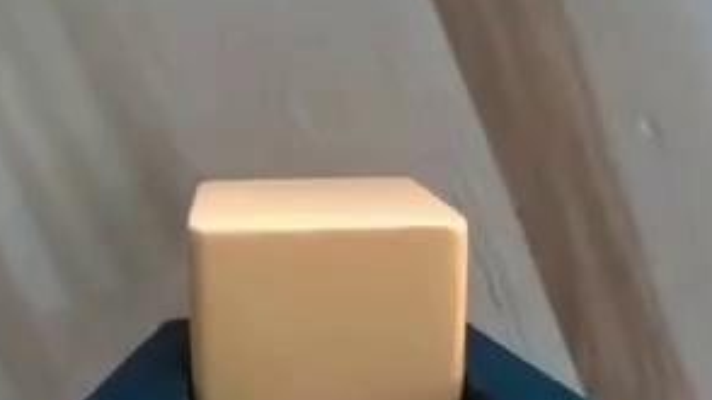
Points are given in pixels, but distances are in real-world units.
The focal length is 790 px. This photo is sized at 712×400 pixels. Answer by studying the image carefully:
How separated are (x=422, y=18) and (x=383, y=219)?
0.188 ft

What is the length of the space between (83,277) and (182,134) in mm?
33

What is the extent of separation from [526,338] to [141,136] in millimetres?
76

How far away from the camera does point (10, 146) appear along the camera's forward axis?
135 mm

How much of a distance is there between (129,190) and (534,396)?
0.269 feet

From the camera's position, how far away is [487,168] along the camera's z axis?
13.7 centimetres

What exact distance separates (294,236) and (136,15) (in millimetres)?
67

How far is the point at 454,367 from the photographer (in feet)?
0.28

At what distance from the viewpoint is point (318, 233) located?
0.08 metres

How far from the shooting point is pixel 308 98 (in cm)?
13.4

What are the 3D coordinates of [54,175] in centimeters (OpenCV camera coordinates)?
(-5.5, -0.4, 13.6)

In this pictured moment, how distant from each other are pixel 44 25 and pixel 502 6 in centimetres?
7.7

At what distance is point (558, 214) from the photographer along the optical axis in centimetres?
13.8

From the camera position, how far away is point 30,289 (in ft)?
0.46

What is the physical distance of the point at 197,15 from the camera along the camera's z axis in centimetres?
13.1

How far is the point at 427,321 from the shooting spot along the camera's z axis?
0.281ft

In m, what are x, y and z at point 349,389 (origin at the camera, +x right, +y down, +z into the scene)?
(-0.001, 0.020, 0.086)

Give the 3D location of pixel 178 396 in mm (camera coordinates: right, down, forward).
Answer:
(-19, 21, 81)
